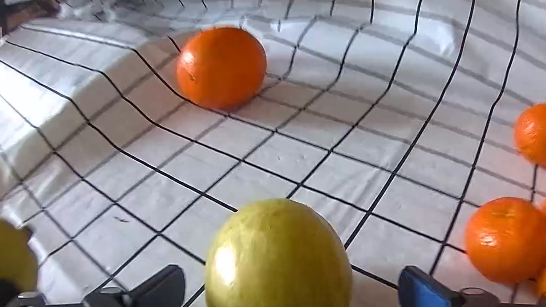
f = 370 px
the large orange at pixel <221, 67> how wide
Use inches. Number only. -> 2.9
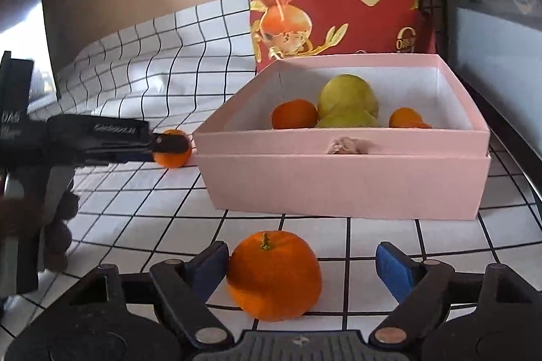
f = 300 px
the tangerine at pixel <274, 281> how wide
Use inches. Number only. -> 1.7
